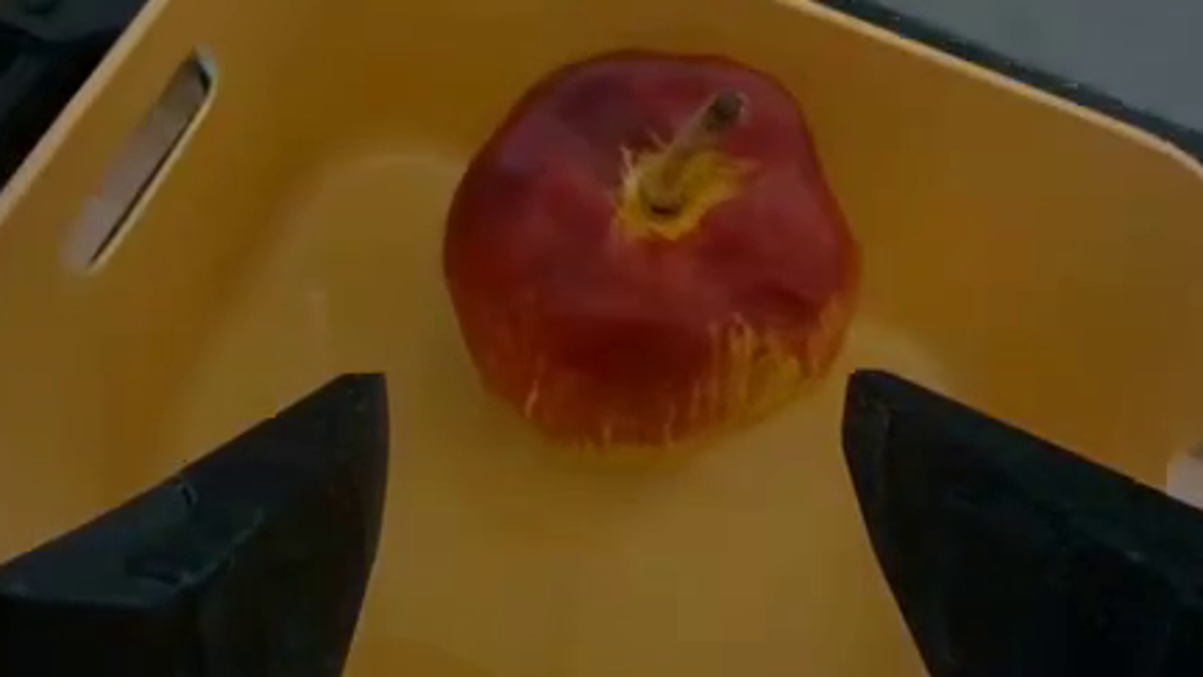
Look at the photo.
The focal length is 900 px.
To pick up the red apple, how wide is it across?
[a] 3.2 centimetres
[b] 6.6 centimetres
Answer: [b]
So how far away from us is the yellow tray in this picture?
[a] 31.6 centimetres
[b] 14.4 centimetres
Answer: [b]
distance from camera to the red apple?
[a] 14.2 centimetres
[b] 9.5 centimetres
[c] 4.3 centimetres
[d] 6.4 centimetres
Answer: [a]
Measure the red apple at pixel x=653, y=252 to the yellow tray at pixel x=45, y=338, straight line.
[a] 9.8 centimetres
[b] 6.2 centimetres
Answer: [a]
